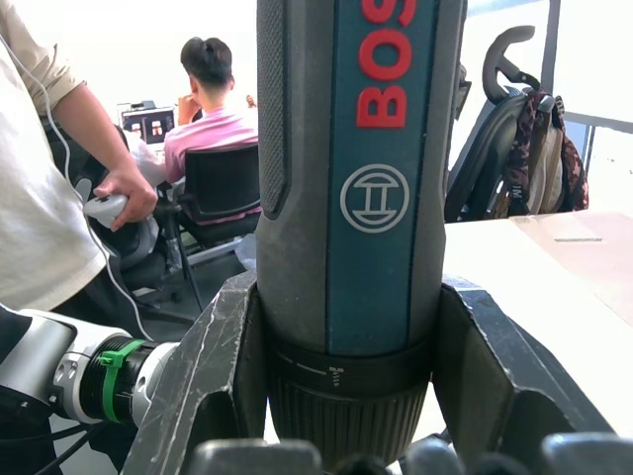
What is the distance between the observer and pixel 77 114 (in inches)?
25.80

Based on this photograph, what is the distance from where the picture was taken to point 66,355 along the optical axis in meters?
0.25

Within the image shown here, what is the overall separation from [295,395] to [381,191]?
0.147ft

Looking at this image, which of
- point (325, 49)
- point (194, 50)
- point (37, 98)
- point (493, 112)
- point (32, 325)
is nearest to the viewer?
point (325, 49)

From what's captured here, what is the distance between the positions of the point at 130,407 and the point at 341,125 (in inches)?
9.65

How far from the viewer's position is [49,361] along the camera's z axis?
24.8 cm

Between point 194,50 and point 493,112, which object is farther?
point 194,50

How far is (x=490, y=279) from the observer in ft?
1.57

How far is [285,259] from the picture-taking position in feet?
0.23

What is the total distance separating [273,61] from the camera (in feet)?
0.20

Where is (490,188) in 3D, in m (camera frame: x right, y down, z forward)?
(0.409, -0.110, 0.909)

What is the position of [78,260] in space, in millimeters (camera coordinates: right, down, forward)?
(-402, 43, 645)

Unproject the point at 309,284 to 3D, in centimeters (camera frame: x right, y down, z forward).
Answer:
(-0.1, 0.9, 6.8)

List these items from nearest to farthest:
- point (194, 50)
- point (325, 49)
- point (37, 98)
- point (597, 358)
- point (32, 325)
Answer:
point (325, 49) → point (32, 325) → point (597, 358) → point (37, 98) → point (194, 50)

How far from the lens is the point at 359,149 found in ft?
0.20

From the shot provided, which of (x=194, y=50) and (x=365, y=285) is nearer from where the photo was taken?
(x=365, y=285)

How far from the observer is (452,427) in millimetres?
75

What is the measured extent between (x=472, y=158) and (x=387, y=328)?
88.7cm

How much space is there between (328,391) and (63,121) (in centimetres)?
76.3

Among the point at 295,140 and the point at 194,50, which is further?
the point at 194,50

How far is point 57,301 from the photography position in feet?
1.98

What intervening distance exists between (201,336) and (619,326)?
0.44 metres

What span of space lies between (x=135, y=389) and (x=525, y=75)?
1.00m
